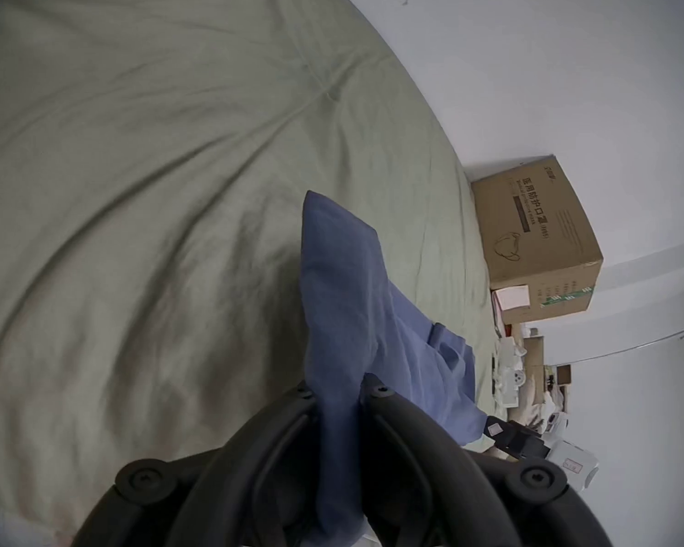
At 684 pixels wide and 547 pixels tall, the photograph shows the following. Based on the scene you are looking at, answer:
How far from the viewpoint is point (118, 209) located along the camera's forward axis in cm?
9.2

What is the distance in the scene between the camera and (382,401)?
7.8 cm

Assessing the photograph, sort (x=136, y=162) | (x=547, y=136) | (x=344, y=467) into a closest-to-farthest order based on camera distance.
(x=344, y=467) < (x=136, y=162) < (x=547, y=136)

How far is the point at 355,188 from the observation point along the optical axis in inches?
10.36

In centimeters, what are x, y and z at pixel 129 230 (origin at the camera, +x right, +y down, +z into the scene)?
(-10.1, -2.0, 9.6)

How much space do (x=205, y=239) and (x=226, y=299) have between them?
35mm

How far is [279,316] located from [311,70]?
28.6 centimetres

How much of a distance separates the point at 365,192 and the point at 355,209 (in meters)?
0.038

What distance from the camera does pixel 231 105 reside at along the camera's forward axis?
0.155 meters

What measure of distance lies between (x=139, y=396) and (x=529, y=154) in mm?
1485

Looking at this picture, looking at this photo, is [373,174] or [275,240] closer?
[275,240]

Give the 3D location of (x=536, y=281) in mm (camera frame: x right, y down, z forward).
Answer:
(765, 34, 843)

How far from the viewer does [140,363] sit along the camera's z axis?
0.296ft

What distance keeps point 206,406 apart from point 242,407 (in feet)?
0.072

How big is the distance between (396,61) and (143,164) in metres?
0.919

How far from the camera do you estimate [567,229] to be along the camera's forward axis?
78.1cm

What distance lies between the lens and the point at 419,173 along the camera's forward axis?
0.460 meters

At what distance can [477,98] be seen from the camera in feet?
2.669

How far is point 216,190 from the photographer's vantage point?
0.139 meters

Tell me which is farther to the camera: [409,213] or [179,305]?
[409,213]

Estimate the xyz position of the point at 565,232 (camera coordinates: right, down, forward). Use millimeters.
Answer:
(891, -160, 782)

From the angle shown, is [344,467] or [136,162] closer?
[344,467]

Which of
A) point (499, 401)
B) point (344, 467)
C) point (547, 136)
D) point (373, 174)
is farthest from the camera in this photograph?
point (547, 136)
